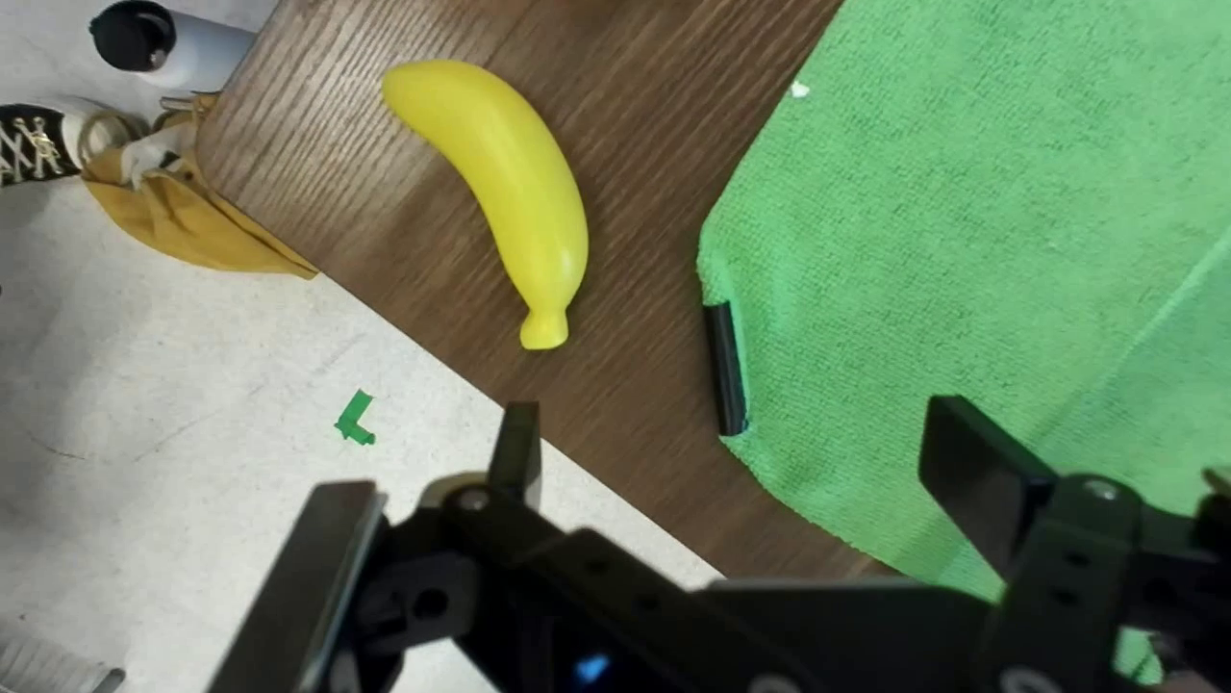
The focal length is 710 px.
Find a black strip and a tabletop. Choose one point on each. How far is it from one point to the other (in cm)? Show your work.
Black strip: pixel (727, 372), depth ≈ 24.8 cm
Tabletop: pixel (645, 289), depth ≈ 24.6 cm
Gap across the image ≈ 4.1 cm
Depth gap = 24.8 − 24.6 = 0.2 cm
Straight-line distance = √(gap across the image² + depth gap²) = √(4.1² + 0.2²) = 4.1 cm
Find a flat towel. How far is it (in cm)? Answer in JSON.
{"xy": [970, 220], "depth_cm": 22.9}
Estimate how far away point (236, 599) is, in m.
1.099
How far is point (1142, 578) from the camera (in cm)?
11.4
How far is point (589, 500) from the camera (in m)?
1.011
